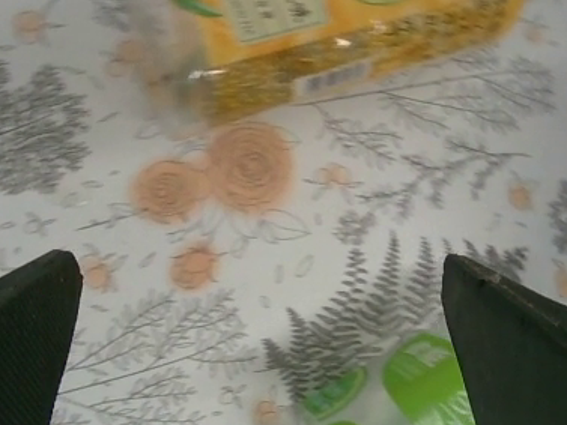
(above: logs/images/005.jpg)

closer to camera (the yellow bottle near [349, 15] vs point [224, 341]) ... the yellow bottle near [349, 15]
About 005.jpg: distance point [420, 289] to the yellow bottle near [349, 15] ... 15.1cm
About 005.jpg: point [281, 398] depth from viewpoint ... 29.5cm
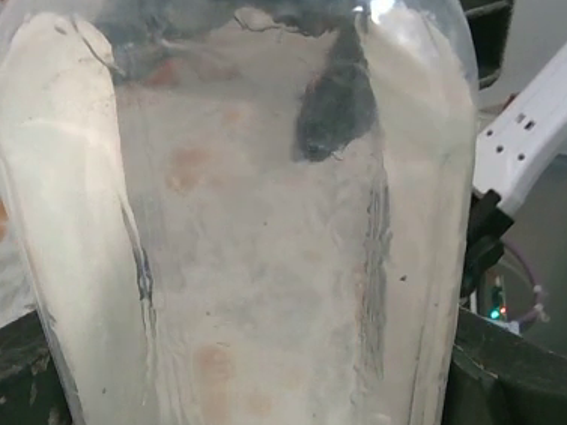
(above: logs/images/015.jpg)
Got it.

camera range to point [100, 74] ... 6.8cm
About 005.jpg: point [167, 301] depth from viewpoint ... 27.9cm
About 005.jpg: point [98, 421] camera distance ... 27.0cm
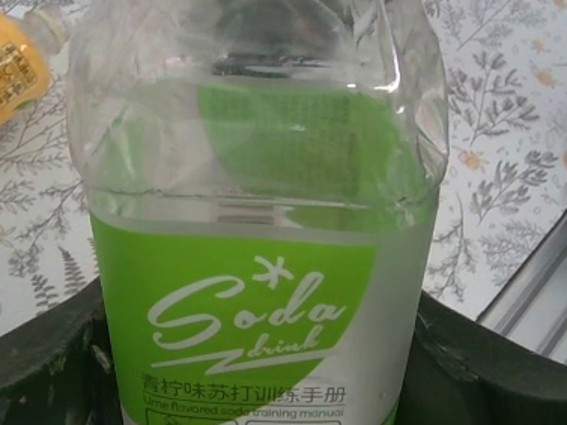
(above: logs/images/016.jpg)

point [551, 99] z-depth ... 53.2cm
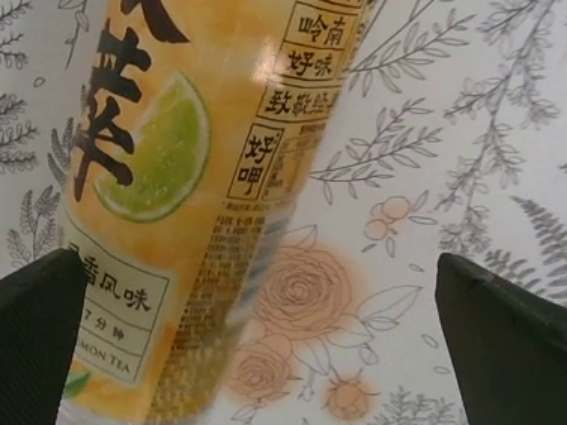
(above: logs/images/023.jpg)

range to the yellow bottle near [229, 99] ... 12.6cm
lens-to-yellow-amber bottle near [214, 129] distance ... 12.9cm
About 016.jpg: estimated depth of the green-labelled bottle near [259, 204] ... 7.7cm
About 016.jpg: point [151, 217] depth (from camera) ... 7.7cm
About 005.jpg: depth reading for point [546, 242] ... 33.9cm
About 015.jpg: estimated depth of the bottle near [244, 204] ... 7.5cm
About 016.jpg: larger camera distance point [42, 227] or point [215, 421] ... point [42, 227]
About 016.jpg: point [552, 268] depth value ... 44.9cm
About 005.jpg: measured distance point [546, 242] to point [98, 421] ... 25.6cm
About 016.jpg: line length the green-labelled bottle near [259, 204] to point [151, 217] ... 1.4cm
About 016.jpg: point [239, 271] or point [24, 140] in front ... point [239, 271]
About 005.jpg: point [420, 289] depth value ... 31.6cm
